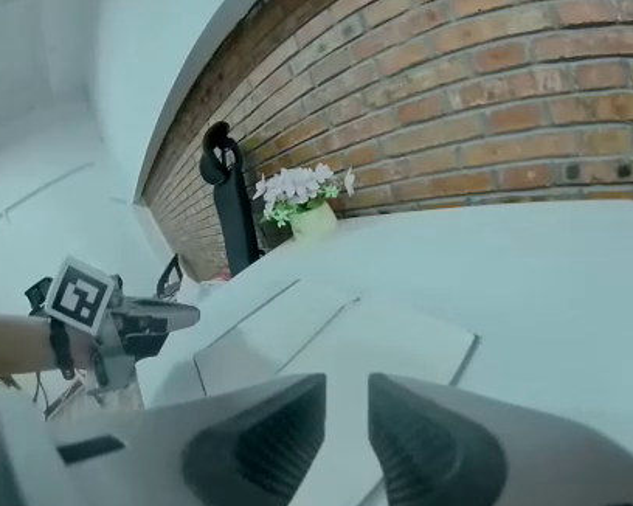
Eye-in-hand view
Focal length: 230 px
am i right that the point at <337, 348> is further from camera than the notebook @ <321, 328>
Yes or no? No
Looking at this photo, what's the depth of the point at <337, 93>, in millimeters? 530 mm
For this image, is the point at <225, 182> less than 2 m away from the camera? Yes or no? Yes
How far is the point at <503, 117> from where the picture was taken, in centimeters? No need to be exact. 33 cm
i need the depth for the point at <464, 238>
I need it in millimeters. 323 mm
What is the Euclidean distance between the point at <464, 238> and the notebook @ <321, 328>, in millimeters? 259 mm
